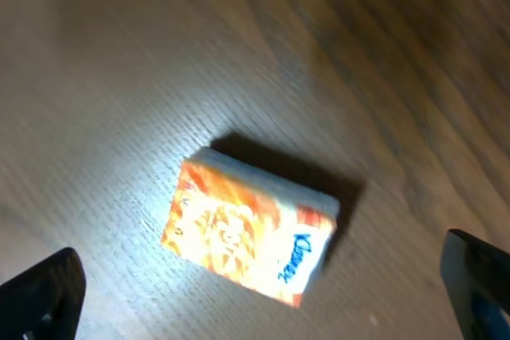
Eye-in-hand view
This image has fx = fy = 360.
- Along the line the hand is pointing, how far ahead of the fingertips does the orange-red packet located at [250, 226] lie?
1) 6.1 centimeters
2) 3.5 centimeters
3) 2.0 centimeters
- 1
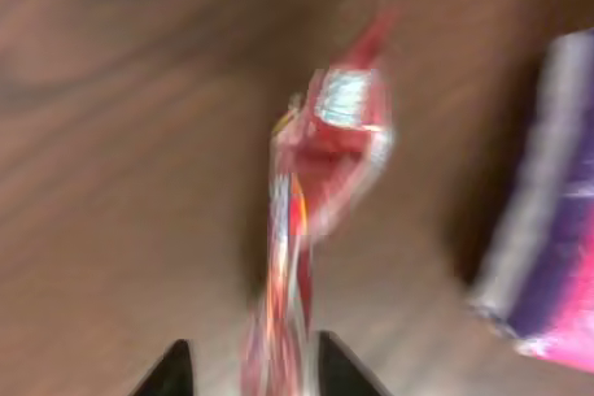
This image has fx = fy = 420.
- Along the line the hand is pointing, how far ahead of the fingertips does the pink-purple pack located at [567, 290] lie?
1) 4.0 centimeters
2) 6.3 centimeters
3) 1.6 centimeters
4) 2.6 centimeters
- 2
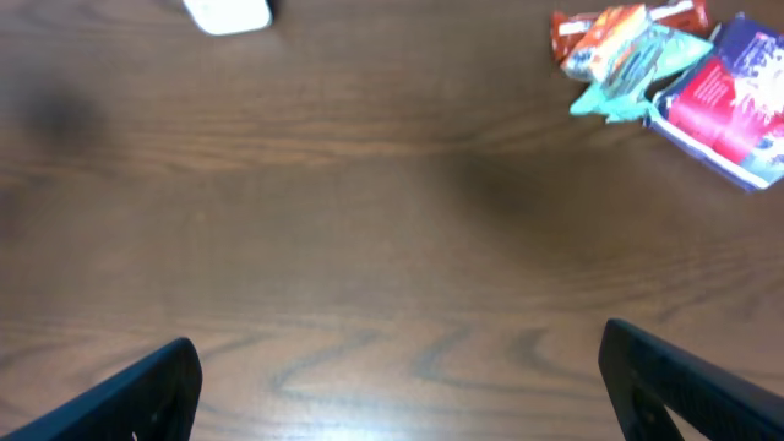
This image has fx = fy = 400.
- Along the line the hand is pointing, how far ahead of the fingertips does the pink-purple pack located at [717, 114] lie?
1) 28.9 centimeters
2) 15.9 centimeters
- 1
